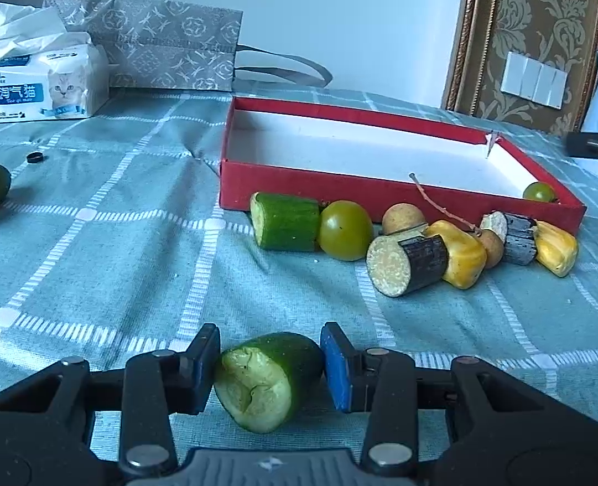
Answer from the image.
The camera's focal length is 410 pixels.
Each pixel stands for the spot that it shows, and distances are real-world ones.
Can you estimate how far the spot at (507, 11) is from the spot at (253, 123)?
0.64 m.
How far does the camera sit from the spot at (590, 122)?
0.57 m.
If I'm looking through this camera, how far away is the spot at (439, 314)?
0.22 m.
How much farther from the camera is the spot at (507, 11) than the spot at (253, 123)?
0.26 m.
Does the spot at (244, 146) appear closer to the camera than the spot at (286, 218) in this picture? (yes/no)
No.
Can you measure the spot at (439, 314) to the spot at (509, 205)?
0.13 m.
